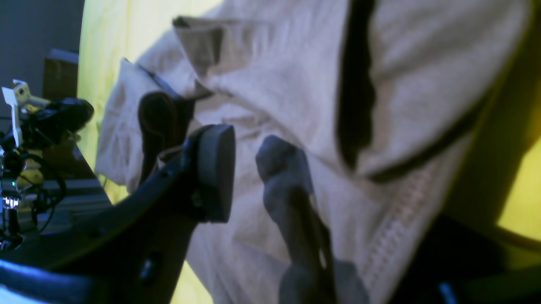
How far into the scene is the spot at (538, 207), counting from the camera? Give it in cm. Estimated at 6.2 centimetres.
